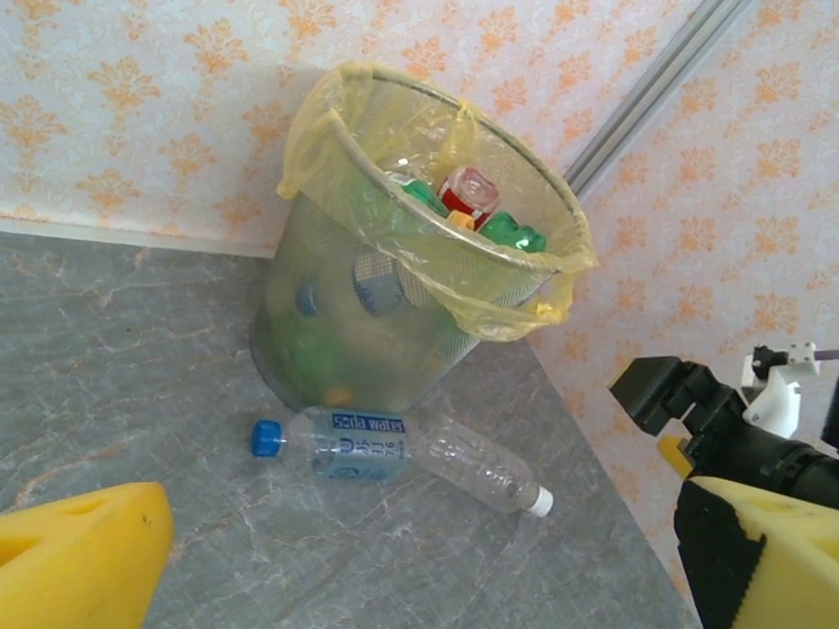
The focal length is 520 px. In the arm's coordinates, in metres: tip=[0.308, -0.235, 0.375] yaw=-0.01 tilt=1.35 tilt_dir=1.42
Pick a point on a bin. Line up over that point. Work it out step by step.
Bin: at (383, 294)
Going straight down, the gripper lands: below the picture
Gap right in the picture ≈ 0.060 m
Gap up in the picture ≈ 0.272 m
Picture right, in the arm's axes = (cos(yaw), sin(yaw)) = (cos(-0.01), sin(-0.01)) = (1.000, -0.010)
Picture up, in the arm's axes = (-sin(yaw), cos(yaw)) = (0.010, 1.000)
Move = gap right * picture right + gap up * picture up = 0.060 * (1.000, -0.010) + 0.272 * (0.010, 1.000) = (0.063, 0.271) m
Target = tip + move = (0.308, -0.235) + (0.063, 0.271) = (0.371, 0.036) m
Length of the move = sqrt(0.063^2 + 0.271^2) = 0.278 m
Lined up before moving (within 0.02 m)? 0.278 >= 0.02, so no
